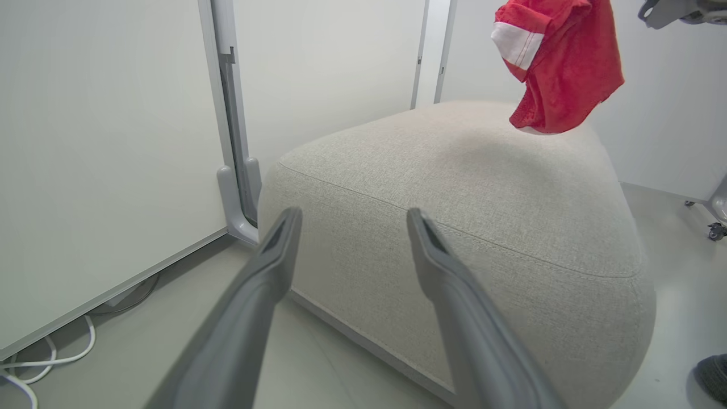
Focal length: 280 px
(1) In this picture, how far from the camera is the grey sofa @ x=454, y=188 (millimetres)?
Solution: 350 mm.
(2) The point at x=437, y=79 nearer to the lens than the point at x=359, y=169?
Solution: No.
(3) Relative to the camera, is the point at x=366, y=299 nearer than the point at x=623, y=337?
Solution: No.
